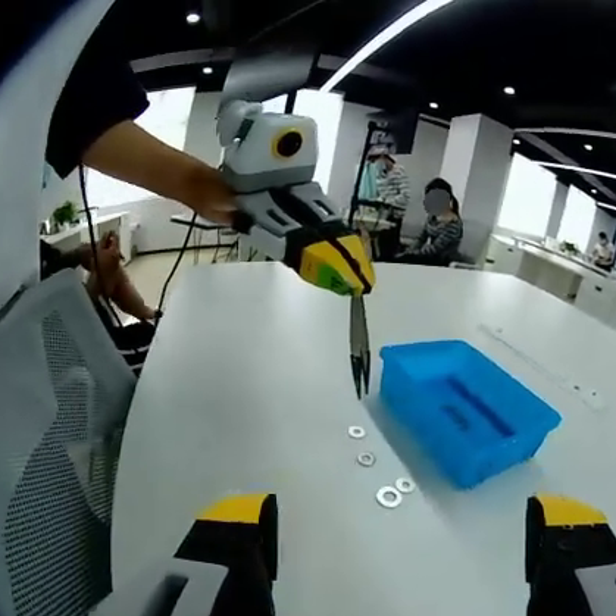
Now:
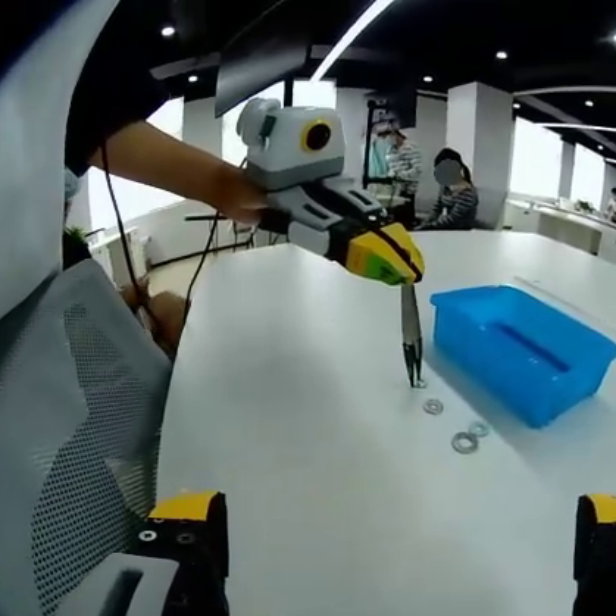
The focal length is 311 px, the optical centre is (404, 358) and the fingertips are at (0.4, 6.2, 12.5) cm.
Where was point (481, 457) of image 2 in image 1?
[404, 515]
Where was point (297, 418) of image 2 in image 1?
[244, 450]
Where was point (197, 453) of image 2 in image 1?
[152, 471]
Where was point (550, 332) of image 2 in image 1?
[497, 393]
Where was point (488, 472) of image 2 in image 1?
[410, 530]
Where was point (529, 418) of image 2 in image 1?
[457, 479]
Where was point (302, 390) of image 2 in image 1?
[253, 417]
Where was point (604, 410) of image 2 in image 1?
[540, 475]
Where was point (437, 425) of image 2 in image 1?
[366, 477]
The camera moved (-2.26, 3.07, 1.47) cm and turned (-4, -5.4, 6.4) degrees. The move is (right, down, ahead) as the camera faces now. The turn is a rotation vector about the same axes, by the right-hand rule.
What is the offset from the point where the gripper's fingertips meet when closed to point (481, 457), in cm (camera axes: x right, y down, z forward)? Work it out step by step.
In image 1: (404, 515)
Lens distortion: too large to triangulate
Depth by eye ≈ 20.6 cm
Right of the camera ≈ 5.4 cm
Down from the camera ≈ 7.0 cm
From the fingertips = (right, down, depth) - fingertips = (5.4, 7.0, 20.6) - (0.4, 6.2, 12.5) = (5.0, 0.8, 8.1) cm
Is that point where the fingertips would close? no
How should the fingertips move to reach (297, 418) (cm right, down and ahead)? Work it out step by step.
In image 1: (244, 450)
Lens distortion: too large to triangulate
Depth by eye ≈ 23.0 cm
Right of the camera ≈ -8.3 cm
Down from the camera ≈ 4.6 cm
From the fingertips = (right, down, depth) - fingertips = (-8.3, 4.6, 23.0) - (0.4, 6.2, 12.5) = (-8.7, -1.6, 10.5) cm
Is that point where the fingertips would close? no
